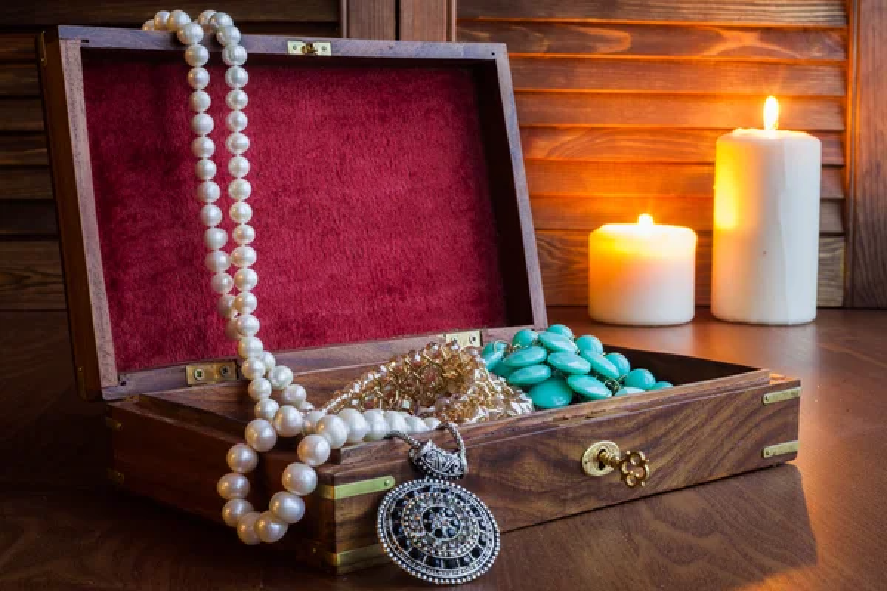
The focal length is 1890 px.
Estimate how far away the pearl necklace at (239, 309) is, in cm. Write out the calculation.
Opposite edges: (145, 23), (357, 444)
Physical size ≈ 21.2 cm
Size in pixels = sqrt((357 - 145)^2 + (444 - 23)^2) = 471 px
Depth = focal length * physical size / size in pixels = 1890 * 21.2 / 471 = 85.1 cm
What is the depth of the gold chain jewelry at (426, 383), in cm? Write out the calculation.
Opposite edges: (332, 395), (531, 411)
Physical size ≈ 8.9 cm
Size in pixels = sqrt((531 - 332)^2 + (411 - 395)^2) = 200 px
Depth = focal length * physical size / size in pixels = 1890 * 8.9 / 200 = 84.1 cm
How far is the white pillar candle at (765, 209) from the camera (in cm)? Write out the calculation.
Opposite edges: (769, 95), (763, 324)
Physical size ≈ 14.4 cm
Size in pixels = sqrt((769 - 763)^2 + (324 - 95)^2) = 229 px
Depth = focal length * physical size / size in pixels = 1890 * 14.4 / 229 = 118.8 cm
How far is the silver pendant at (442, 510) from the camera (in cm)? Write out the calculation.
Opposite edges: (445, 422), (446, 584)
Physical size ≈ 6.1 cm
Size in pixels = sqrt((446 - 445)^2 + (584 - 422)^2) = 162 px
Depth = focal length * physical size / size in pixels = 1890 * 6.1 / 162 = 71.2 cm
